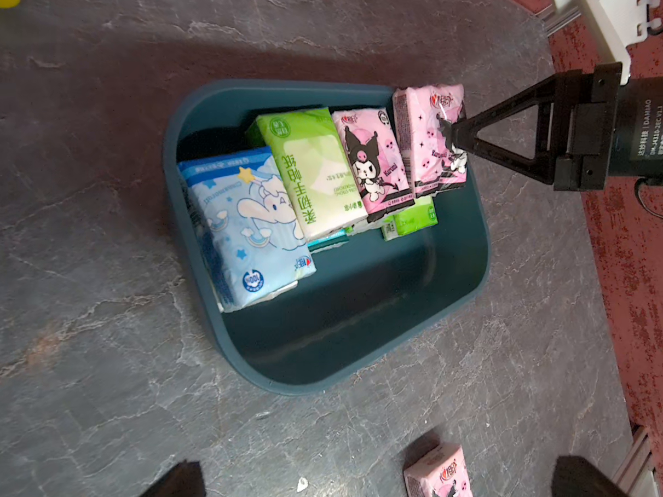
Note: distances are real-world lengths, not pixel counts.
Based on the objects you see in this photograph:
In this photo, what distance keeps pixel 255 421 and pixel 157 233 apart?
12.6 cm

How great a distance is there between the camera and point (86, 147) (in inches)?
9.01

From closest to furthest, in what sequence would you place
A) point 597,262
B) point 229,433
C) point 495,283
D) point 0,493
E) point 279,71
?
1. point 0,493
2. point 229,433
3. point 279,71
4. point 495,283
5. point 597,262

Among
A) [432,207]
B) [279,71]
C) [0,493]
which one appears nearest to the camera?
[0,493]

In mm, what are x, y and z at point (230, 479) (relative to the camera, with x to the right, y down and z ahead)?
(-61, 134, 231)

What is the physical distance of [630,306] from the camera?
0.60 metres

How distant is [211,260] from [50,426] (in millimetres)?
108

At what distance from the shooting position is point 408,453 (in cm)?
30.5

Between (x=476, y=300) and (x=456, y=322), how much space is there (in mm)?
43

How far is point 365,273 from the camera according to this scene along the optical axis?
31.2 centimetres

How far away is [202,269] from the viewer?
0.595 ft

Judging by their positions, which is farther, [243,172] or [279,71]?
[279,71]

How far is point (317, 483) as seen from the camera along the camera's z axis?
258mm

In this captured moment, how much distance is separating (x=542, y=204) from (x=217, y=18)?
46.4 centimetres

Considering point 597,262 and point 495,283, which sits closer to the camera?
point 495,283

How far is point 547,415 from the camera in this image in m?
0.43

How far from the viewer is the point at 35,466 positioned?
0.624ft

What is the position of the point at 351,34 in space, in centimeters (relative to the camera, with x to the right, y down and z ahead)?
(2.2, -18.9, 36.1)

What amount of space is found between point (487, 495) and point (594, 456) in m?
0.26

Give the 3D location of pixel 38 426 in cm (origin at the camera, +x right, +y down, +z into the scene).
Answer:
(-13.9, 8.1, 19.4)

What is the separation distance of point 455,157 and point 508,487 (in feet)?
1.09

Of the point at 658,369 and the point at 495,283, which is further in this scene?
the point at 658,369

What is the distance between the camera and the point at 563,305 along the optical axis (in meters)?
0.50
